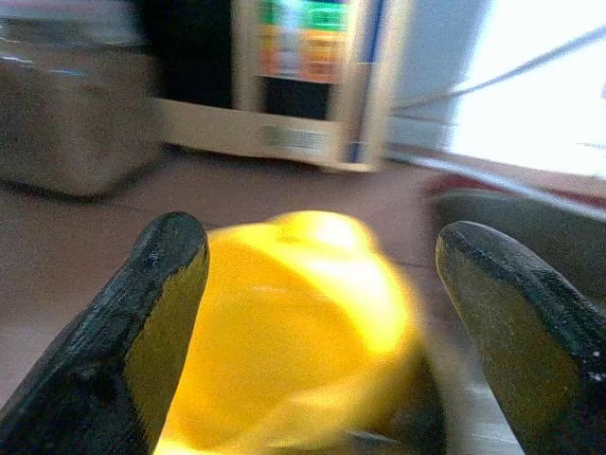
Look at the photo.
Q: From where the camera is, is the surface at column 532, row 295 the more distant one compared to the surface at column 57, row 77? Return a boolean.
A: false
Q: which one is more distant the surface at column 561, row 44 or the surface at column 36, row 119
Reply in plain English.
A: The surface at column 561, row 44, I'd say.
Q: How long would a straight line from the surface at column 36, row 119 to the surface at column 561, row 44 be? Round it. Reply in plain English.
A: roughly 20 in
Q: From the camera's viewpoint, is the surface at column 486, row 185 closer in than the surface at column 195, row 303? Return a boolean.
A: false
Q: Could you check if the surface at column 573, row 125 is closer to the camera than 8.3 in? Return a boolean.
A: false
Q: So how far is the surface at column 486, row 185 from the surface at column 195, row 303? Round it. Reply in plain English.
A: They're about 16 in apart.
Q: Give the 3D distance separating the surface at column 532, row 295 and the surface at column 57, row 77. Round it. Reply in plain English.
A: approx 12 in
